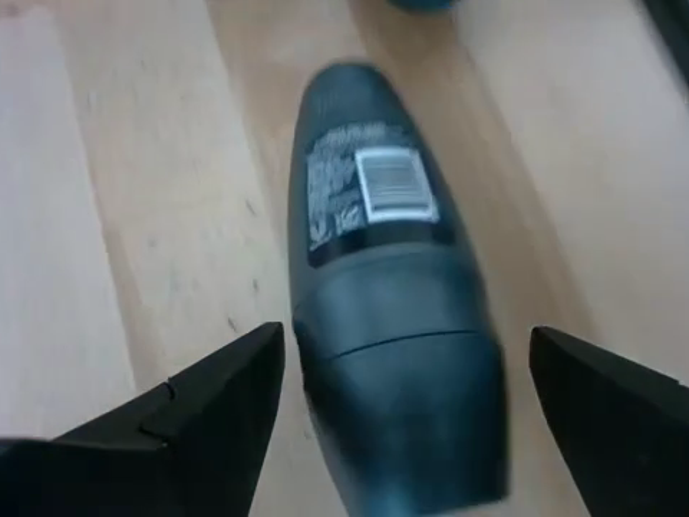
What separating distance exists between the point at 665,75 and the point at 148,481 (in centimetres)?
18.9

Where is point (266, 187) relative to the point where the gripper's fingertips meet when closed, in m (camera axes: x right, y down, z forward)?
(-0.038, -0.041, 0.030)

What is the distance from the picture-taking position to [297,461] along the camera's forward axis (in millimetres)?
120

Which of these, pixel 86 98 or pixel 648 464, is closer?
pixel 648 464

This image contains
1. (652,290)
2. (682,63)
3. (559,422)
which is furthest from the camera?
(682,63)

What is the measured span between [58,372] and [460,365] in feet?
0.342

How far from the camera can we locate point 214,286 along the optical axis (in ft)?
0.430

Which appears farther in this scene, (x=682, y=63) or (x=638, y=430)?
(x=682, y=63)

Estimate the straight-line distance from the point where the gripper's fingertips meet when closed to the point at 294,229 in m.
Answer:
0.039

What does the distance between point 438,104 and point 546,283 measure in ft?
0.215

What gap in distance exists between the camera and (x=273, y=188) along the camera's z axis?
0.456 ft

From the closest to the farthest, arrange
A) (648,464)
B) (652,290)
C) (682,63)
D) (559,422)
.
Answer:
(648,464) < (559,422) < (652,290) < (682,63)

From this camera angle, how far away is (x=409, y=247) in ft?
0.312

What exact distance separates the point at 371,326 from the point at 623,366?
0.150 ft

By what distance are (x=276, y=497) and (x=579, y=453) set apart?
0.074m

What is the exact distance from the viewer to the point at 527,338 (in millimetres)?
130

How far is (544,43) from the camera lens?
0.512ft

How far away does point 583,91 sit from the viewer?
0.152 m

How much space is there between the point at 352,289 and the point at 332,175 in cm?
3.1

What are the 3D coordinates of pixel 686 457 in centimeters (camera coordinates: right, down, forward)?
(4.6, 2.7, 6.0)

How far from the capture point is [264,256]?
0.134 meters

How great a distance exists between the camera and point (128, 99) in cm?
14.5

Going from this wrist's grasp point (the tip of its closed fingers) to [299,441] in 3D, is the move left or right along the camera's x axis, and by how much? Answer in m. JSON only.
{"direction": "left", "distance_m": 0.027}

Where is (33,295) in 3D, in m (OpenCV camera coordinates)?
(-0.084, 0.010, 0.129)

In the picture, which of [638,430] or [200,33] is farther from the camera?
[200,33]

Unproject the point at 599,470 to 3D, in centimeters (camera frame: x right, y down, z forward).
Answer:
(4.5, 3.7, 7.9)

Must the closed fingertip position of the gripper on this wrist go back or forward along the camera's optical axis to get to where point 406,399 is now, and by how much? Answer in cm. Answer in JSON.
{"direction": "back", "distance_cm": 2.5}
